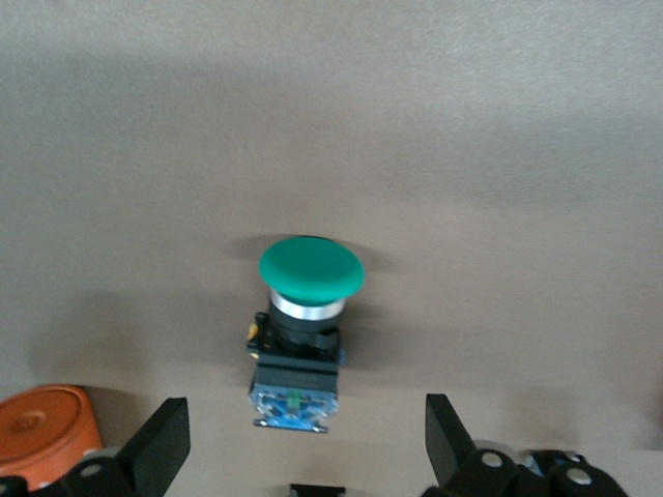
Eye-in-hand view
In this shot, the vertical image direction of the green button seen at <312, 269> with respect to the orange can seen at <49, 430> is up.
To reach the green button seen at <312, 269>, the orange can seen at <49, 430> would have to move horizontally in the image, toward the right.
